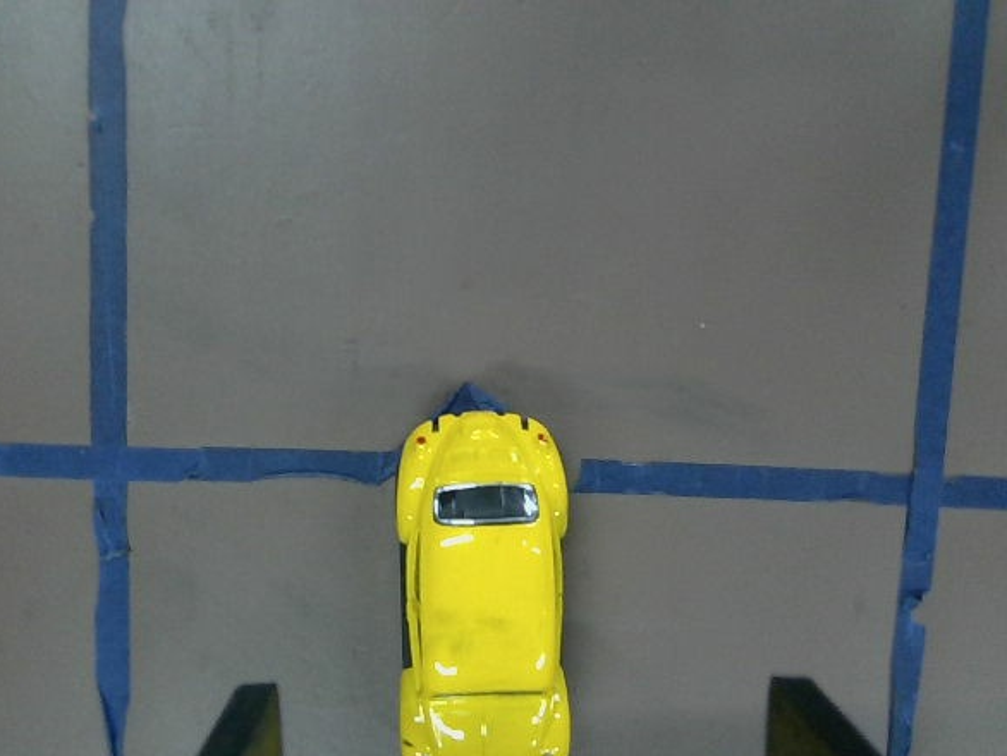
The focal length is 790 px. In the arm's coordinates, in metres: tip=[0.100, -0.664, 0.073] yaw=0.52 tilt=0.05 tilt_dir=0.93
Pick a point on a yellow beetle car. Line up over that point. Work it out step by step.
Yellow beetle car: at (482, 488)
Going straight down, the gripper lands at: (502, 630)
Error right in the image ≈ -0.005 m
Error up in the image ≈ 0.036 m
Image right, in the arm's axes = (cos(yaw), sin(yaw)) = (cos(0.52), sin(0.52)) = (0.868, 0.497)
Image up, in the arm's axes = (-sin(yaw), cos(yaw)) = (-0.497, 0.868)
Move = error right * image right + error up * image up = -0.005 * (0.868, 0.497) + 0.036 * (-0.497, 0.868) = (-0.022, 0.029) m
Goal = tip + move = (0.100, -0.664) + (-0.022, 0.029) = (0.078, -0.635) m
Distance to move = sqrt((-0.022)^2 + 0.029^2) = 0.036 m
Already lined up (within 0.02 m)? 0.036 >= 0.02, so no
